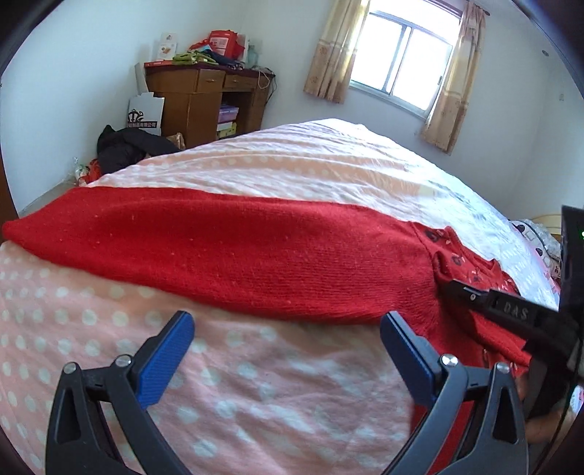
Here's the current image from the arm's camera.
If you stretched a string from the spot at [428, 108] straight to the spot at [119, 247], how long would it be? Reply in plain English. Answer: The direct distance between the spot at [428, 108] and the spot at [119, 247] works out to 2.354 meters.
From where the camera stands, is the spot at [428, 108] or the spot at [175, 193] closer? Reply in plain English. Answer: Of the spot at [428, 108] and the spot at [175, 193], the one in front from the camera's view is the spot at [175, 193].
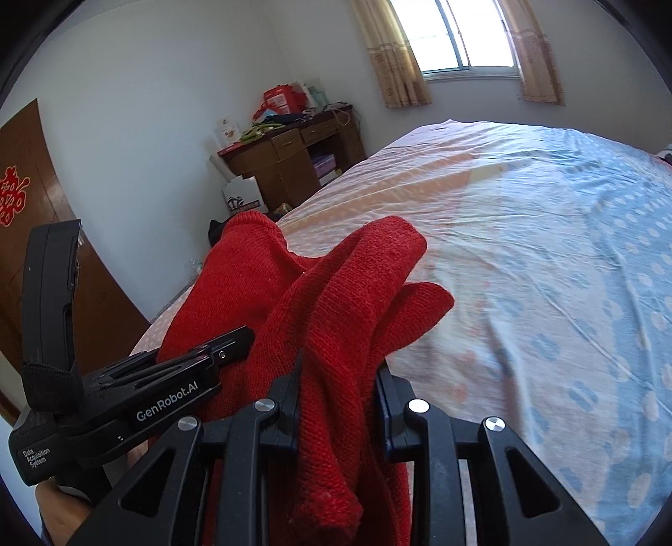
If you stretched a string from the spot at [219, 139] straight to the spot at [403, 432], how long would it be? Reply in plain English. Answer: The direct distance between the spot at [219, 139] and the spot at [403, 432] works out to 2.151 meters.
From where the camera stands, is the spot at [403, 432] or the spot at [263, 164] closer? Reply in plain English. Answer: Of the spot at [403, 432] and the spot at [263, 164], the one in front from the camera's view is the spot at [403, 432].
